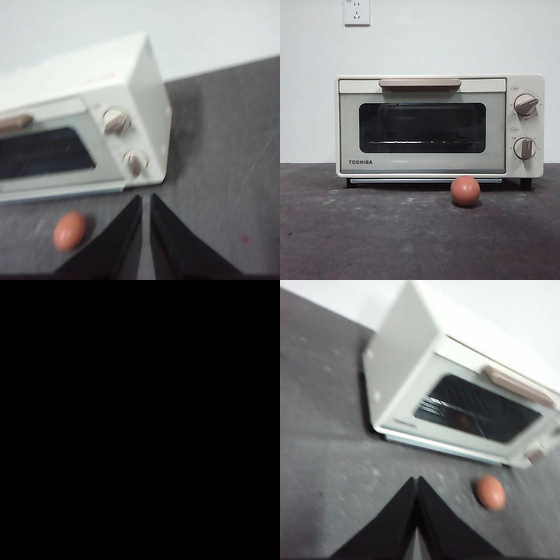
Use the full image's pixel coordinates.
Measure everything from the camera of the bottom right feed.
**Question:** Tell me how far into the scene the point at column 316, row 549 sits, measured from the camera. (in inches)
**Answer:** It's about 10.3 inches away.

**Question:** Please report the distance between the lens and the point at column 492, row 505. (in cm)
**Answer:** The camera is 43.9 centimetres from the point at column 492, row 505.

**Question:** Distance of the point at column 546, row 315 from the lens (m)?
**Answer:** Roughly 0.795 metres from the viewpoint.

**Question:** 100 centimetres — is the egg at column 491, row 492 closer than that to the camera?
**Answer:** Yes.

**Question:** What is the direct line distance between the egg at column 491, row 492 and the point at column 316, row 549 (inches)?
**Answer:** Approximately 11.2 inches.

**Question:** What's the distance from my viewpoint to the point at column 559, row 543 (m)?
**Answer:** It's roughly 0.502 metres from the lens.

